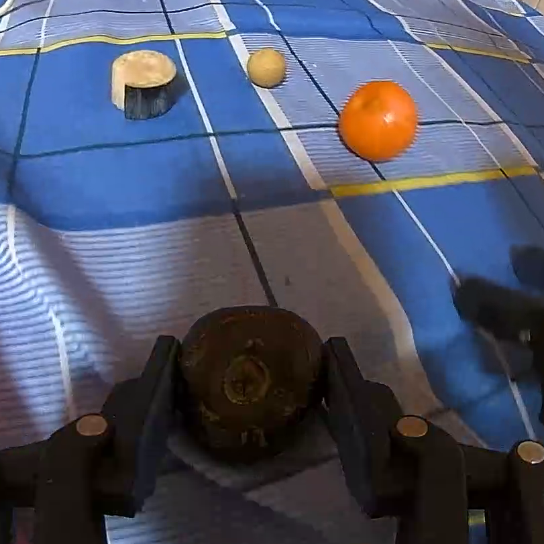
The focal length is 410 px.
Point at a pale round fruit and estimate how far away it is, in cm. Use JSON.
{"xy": [265, 68], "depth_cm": 21.9}
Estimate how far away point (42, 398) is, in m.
0.110
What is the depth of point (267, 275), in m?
0.151
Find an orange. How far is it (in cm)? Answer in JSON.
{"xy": [377, 120], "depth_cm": 18.2}
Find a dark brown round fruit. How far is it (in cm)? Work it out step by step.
Position in the image: (251, 380)
Edge pixels: (179, 384), (321, 384)
Apparent span = 321 − 179 = 142 px
Real span ≈ 3.6 cm
Distance from the camera = focal length × real span / apparent span = 410 × 3.6 / 142 = 10.4 cm
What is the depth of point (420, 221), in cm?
18.1
